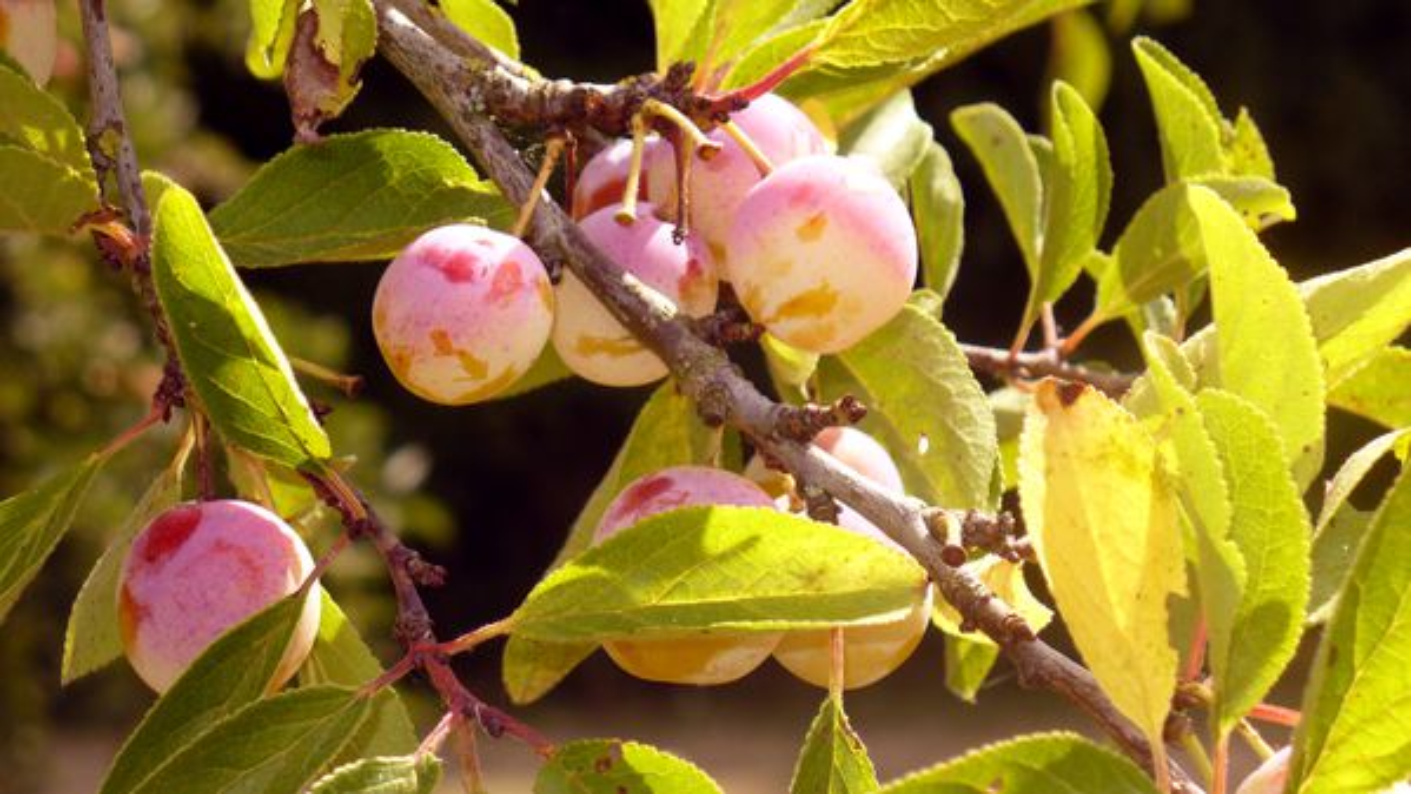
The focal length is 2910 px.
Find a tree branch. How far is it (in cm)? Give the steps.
Pixel: (724, 375)
Edges: (378, 8), (1190, 785)
Size in the image = sqrt((1190 - 378)**2 + (785 - 8)**2) = 1124 px
Physical size ~ 18.3 cm
Depth = focal length * physical size / size in the image = 2910 * 18.3 / 1124 = 47.4 cm
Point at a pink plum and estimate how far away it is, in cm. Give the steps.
Pixel: (705, 644)
Edges: (674, 467), (696, 684)
Size in the image = sqrt((696 - 674)**2 + (684 - 467)**2) = 218 px
Physical size ~ 3.6 cm
Depth = focal length * physical size / size in the image = 2910 * 3.6 / 218 = 48.1 cm
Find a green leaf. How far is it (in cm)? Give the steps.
Pixel: (719, 580)
Edges: (526, 599), (917, 566)
Size in the image = sqrt((917 - 526)**2 + (599 - 566)**2) = 392 px
Physical size ~ 5.9 cm
Depth = focal length * physical size / size in the image = 2910 * 5.9 / 392 = 43.8 cm
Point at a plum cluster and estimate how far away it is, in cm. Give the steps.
Pixel: (731, 232)
Edges: (378, 331), (901, 199)
Size in the image = sqrt((901 - 378)**2 + (331 - 199)**2) = 539 px
Physical size ~ 9.0 cm
Depth = focal length * physical size / size in the image = 2910 * 9.0 / 539 = 48.6 cm
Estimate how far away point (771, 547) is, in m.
0.435
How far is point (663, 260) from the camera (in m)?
0.496
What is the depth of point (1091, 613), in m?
0.419
